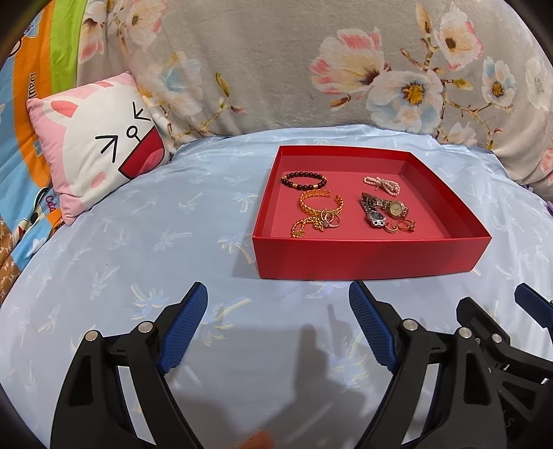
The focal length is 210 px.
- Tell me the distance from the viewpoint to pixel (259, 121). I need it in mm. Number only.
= 504
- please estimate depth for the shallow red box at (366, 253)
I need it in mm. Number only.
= 156
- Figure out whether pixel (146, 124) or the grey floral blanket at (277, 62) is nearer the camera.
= grey floral blanket at (277, 62)
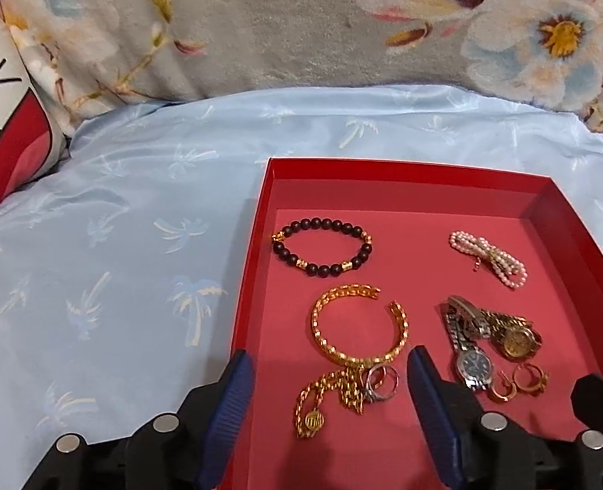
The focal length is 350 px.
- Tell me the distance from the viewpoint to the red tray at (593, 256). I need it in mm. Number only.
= 191
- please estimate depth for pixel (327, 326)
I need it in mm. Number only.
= 212
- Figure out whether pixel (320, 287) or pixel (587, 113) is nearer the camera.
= pixel (320, 287)
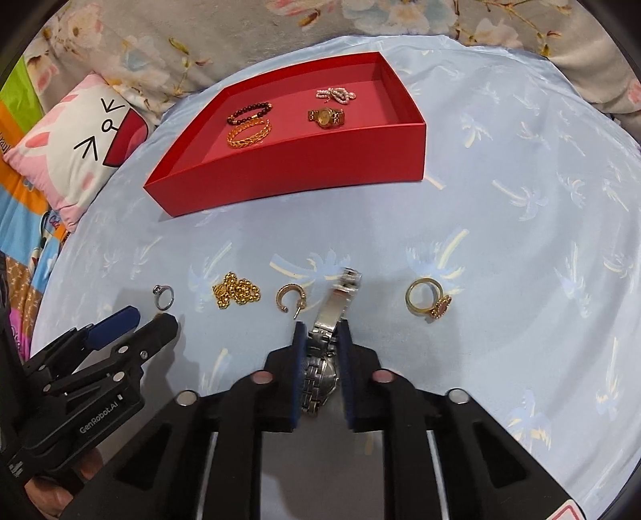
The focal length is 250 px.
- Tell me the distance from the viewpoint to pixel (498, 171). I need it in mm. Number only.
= 157
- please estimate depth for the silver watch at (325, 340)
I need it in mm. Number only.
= 118
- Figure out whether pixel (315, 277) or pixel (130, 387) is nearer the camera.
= pixel (130, 387)
